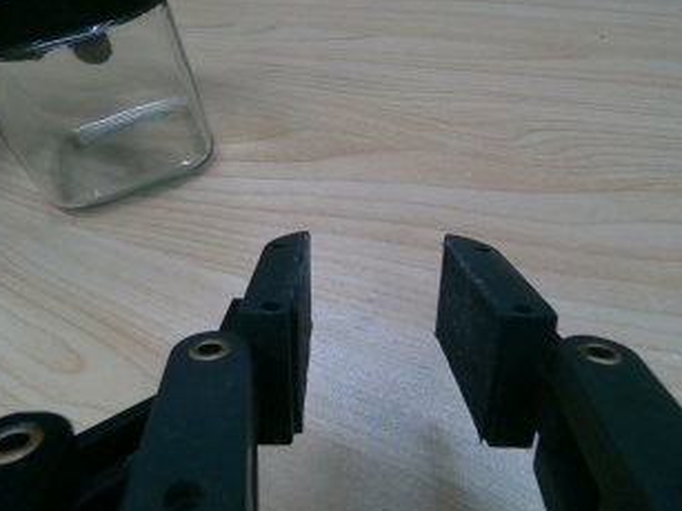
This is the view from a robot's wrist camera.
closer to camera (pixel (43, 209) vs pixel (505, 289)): pixel (505, 289)
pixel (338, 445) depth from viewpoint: 12.7cm
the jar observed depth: 18.1cm
